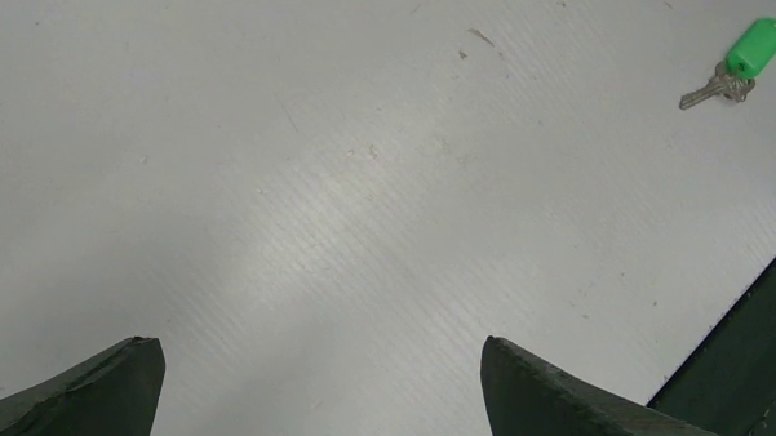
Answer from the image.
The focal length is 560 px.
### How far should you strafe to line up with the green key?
For the green key: 274 millimeters right.

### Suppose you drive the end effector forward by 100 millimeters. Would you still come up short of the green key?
yep

